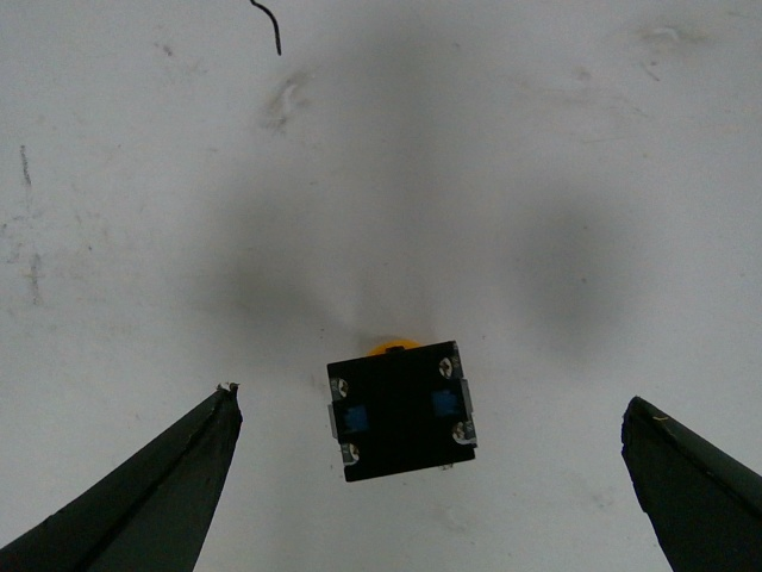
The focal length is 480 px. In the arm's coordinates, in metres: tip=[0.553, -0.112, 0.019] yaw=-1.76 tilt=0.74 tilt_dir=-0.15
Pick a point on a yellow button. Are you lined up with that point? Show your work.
Yellow button: at (401, 409)
Where the gripper would land, going straight down: (418, 393)
Offset right in the picture ≈ -0.004 m
Offset up in the picture ≈ -0.004 m
Picture right, in the arm's axes = (cos(yaw), sin(yaw)) = (cos(-1.76), sin(-1.76)) = (-0.188, -0.982)
Picture up, in the arm's axes = (-sin(yaw), cos(yaw)) = (0.982, -0.188)
Move = offset right × picture right + offset up × picture up = -0.004 × (-0.188, -0.982) + (-0.004) × (0.982, -0.188) = (-0.003, 0.005) m
New position = tip + move = (0.553, -0.112) + (-0.003, 0.005) = (0.550, -0.107) m
Length of the move = √((-0.003)² + 0.005²) = 0.006 m
Lined up (within 0.02 m)? 0.006 < 0.02, so yes
